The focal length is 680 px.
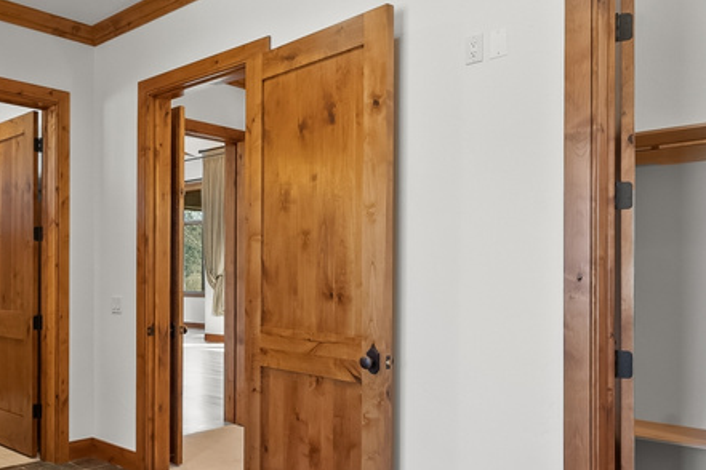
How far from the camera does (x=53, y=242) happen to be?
159 inches

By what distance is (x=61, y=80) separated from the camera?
419 cm

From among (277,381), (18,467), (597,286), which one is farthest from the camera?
(18,467)

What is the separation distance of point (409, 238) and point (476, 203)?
310 millimetres

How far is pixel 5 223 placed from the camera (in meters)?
4.30

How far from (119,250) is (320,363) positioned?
5.90 feet

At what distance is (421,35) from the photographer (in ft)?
9.81

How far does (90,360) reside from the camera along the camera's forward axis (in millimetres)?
4190

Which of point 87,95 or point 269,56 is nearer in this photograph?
point 269,56

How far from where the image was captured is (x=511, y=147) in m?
2.75

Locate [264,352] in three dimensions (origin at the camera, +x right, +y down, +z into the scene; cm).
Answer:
(-45, 57, 326)

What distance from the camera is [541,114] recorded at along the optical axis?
8.84ft

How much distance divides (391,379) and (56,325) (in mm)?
2326

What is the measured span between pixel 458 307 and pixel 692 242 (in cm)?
155

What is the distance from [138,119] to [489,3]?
85.8 inches

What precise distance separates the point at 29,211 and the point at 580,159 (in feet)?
10.6

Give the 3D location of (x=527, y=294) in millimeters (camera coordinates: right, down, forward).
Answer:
(583, 227, 2690)

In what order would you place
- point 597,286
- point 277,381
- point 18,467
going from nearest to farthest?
point 597,286 → point 277,381 → point 18,467

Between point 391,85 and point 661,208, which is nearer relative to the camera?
point 391,85

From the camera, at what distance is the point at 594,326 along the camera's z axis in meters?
2.53

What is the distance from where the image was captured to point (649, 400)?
12.6 feet

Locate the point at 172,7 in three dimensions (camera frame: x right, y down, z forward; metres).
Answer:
(-1.08, -1.34, 3.91)
